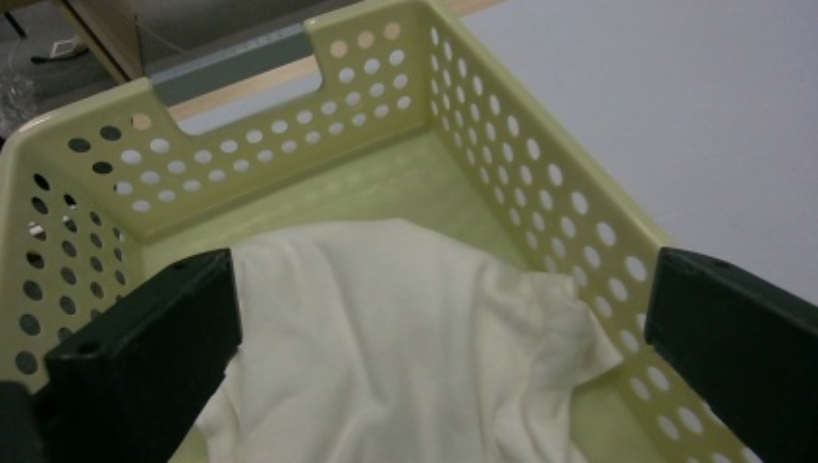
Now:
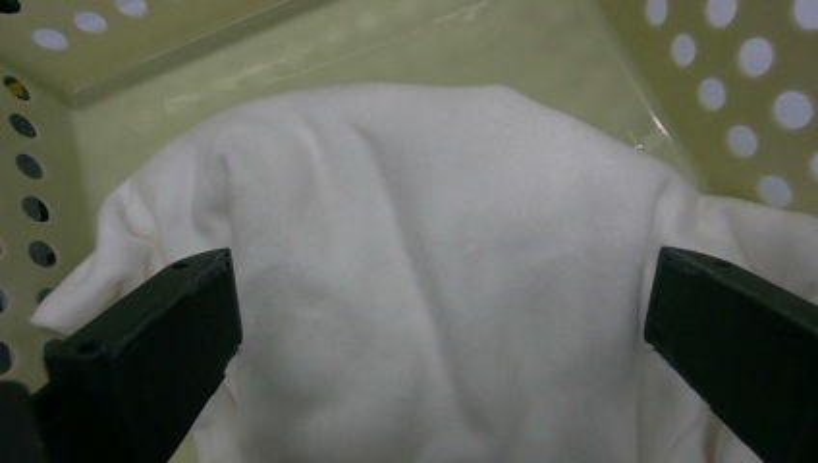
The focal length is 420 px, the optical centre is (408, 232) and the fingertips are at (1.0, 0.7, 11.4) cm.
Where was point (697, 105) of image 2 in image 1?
[512, 223]
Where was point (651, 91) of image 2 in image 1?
[496, 219]
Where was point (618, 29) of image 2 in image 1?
[474, 186]
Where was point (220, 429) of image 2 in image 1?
[226, 435]
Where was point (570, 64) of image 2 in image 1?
[450, 206]
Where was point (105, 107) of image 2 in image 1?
[163, 244]
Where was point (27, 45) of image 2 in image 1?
[128, 209]
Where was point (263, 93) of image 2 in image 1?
[265, 230]
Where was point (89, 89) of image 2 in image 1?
[155, 234]
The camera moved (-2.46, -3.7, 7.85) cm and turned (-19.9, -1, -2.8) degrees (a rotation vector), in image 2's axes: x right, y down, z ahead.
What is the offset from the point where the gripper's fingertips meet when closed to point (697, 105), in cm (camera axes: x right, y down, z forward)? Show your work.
Same point in image 1: (512, 223)
Lens distortion: small
Corrected for the turn = (512, 223) rotated by (19.9, 1, 2.8) degrees = (532, 75)
Parallax in x = 532 - 697 = -165 px
Pixels from centre = 532 - 408 = 124 px
Depth = (focal length * move right - pixels from centre * move ahead) / parallax = (420 * (-2.46) - 124 * 7.85) / (-165) = (-1033.2 - 973.4) / (-165) = -2006.6 / (-165) = 12.2 cm
Right of the camera = (x - centre x) * depth / focal length = (697 - 408) * 12.2 / 420 = 8.4 cm
Down from the camera = (y - centre y) * depth / focal length = (105 - 232) * 12.2 / 420 = -3.7 cm
Offset = (right, down, depth) - fingertips = (8.4, -3.7, 12.2) - (1.0, 0.7, 11.4) = (7.4, -4.4, 0.8) cm
Between the fingers? no
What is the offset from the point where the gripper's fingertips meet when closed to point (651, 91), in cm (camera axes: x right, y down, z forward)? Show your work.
Same point in image 1: (496, 219)
Lens distortion: small
Corrected for the turn = (496, 219) rotated by (19.9, 1, 2.8) degrees = (515, 70)
Parallax in x = 515 - 651 = -136 px
Pixels from centre = 515 - 408 = 107 px
Depth = (focal length * move right - pixels from centre * move ahead) / parallax = (420 * (-2.46) - 107 * 7.85) / (-136) = (-1033.2 - 839.95) / (-136) = -1873.15 / (-136) = 13.8 cm
Right of the camera = (x - centre x) * depth / focal length = (651 - 408) * 13.8 / 420 = 8.0 cm
Down from the camera = (y - centre y) * depth / focal length = (91 - 232) * 13.8 / 420 = -4.6 cm
Offset = (right, down, depth) - fingertips = (8.0, -4.6, 13.8) - (1.0, 0.7, 11.4) = (7.0, -5.3, 2.4) cm
Between the fingers? no
